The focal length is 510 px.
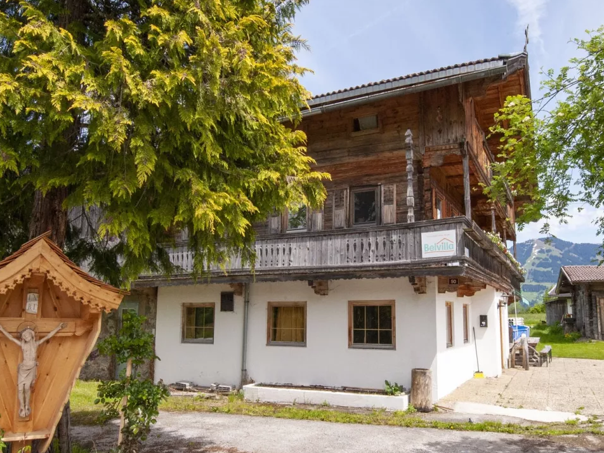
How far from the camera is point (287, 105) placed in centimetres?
676

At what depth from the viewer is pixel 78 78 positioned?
17.0 feet

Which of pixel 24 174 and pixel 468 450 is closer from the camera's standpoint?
pixel 24 174

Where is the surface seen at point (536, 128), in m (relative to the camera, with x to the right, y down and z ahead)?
(3.35, -1.39, 7.01)

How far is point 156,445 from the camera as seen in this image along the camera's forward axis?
889cm

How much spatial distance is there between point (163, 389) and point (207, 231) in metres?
1.94

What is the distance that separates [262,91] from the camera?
6007 millimetres

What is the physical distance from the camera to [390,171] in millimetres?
14695

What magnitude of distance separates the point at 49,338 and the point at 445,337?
10.5 meters

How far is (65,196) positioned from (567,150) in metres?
6.67

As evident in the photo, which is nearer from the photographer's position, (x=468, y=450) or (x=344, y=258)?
(x=468, y=450)

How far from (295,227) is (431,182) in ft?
14.1

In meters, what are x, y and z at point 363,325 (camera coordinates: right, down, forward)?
(1.66, 2.65, 13.26)

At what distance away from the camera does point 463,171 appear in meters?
13.8

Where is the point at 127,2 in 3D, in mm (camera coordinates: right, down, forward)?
(-2210, -2852, 6783)

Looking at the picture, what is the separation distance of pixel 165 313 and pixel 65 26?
1136cm

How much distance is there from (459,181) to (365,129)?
428 cm

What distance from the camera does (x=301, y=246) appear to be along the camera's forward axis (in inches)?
524

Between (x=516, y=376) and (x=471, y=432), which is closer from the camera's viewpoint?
(x=471, y=432)

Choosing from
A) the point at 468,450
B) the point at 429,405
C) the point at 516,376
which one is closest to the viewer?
the point at 468,450

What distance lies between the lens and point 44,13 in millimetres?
6029

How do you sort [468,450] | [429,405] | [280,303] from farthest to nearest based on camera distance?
[280,303] > [429,405] > [468,450]

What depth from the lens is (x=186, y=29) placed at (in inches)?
223
